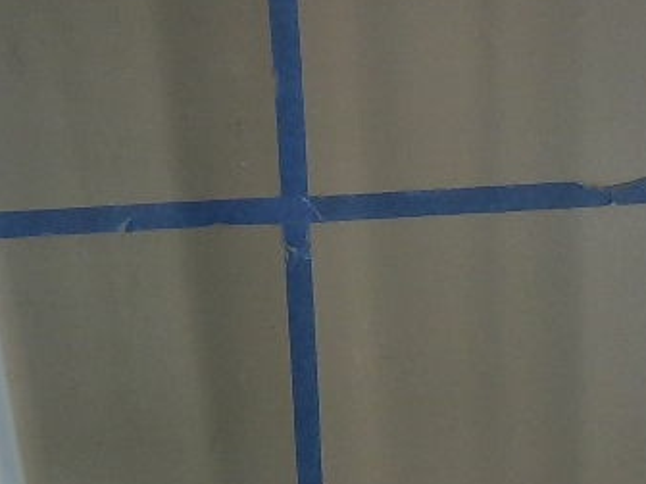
Query: Report the point-to-point distance between the point at column 297, row 390 and the point at column 337, row 162. In mm, please. Reply in plain English.
Result: Straight-line distance, the point at column 297, row 390 to the point at column 337, row 162: 91 millimeters.
Query: Report the point-to-point distance between the point at column 502, row 70 and the point at column 252, row 264. In mm, please. Reply in plain English.
Result: Straight-line distance, the point at column 502, row 70 to the point at column 252, row 264: 114 millimeters.
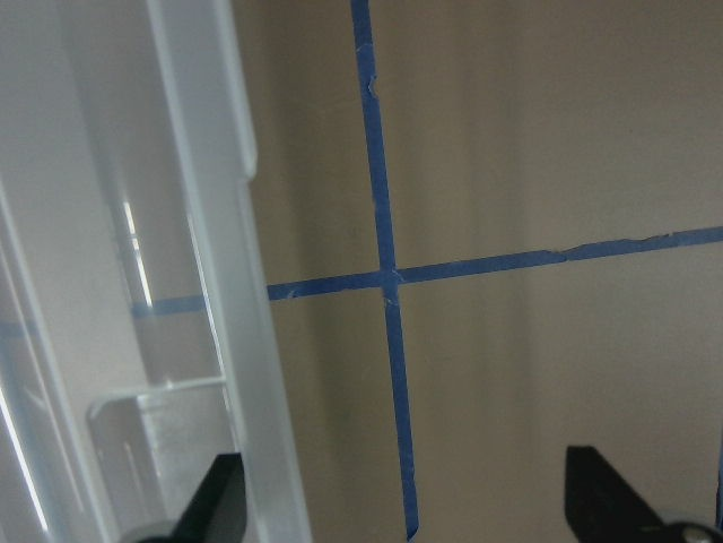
Query: Report the point-to-point distance between the point at column 351, row 23 and the point at column 594, row 72. In mm, please. Reply in plain English.
Result: Straight-line distance, the point at column 351, row 23 to the point at column 594, row 72: 146 millimeters.
Query: Report the point-to-point distance between the point at column 340, row 214 and the point at column 580, row 300. In mm, please. Reply in plain English.
Result: Straight-line distance, the point at column 340, row 214 to the point at column 580, row 300: 168 millimeters.
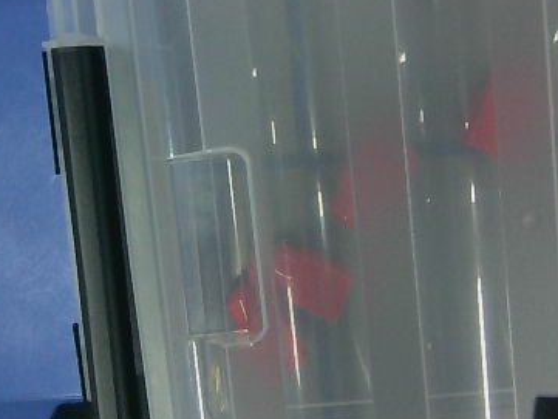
Query: Report the point-to-point distance between the point at column 87, row 258 and the point at column 50, row 311. In mm, please. Reply in plain English.
Result: Straight-line distance, the point at column 87, row 258 to the point at column 50, row 311: 229 millimeters.
Query: Report the point-to-point distance between the point at column 6, row 243 and the point at column 51, row 78. In mm, please. Reply in plain English.
Result: Straight-line distance, the point at column 6, row 243 to the point at column 51, row 78: 242 millimeters.
